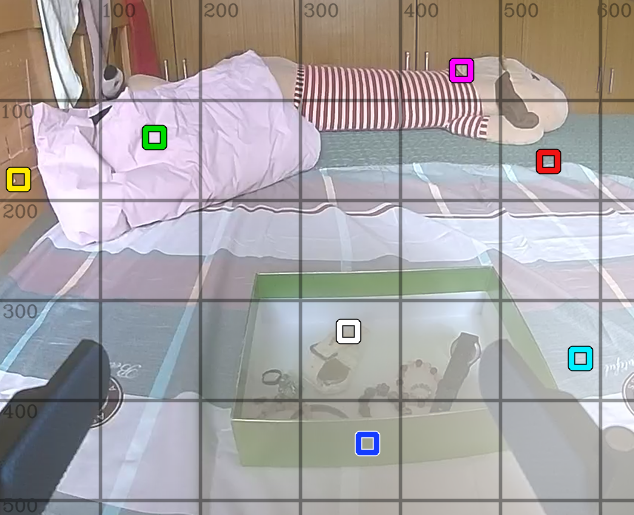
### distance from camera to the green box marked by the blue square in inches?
Approximately 13.7 in

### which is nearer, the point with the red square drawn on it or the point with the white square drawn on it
The point with the white square drawn on it

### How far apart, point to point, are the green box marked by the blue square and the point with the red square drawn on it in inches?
Approximately 36.4 in

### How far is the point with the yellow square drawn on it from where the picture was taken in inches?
Approximately 25.4 in

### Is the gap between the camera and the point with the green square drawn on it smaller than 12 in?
No

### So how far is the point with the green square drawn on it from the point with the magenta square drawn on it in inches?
Approximately 36.3 in

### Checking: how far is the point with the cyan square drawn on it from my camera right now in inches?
Approximately 18.0 in

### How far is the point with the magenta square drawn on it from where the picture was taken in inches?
Approximately 48.0 in

